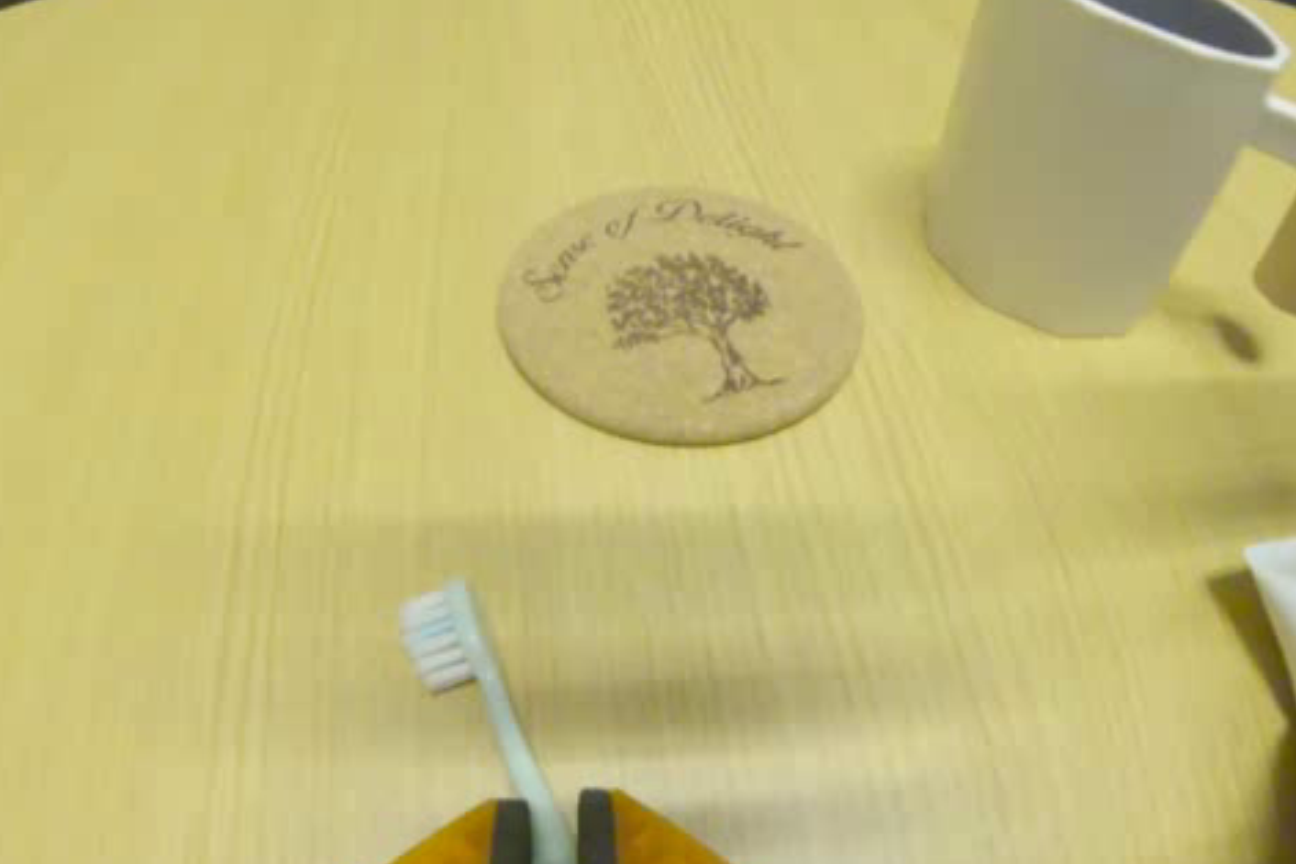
The real width of the round cork coaster seen at (x=681, y=304) is roughly 98 mm.
The straight-line distance between the slim toothbrush seen at (x=449, y=648) and the round cork coaster seen at (x=681, y=304) is 119 mm.
The distance from the camera to the white cup seen at (x=1121, y=70) is 154 mm.
From the viewpoint of this photo, the round cork coaster seen at (x=681, y=304) is 228 mm away.
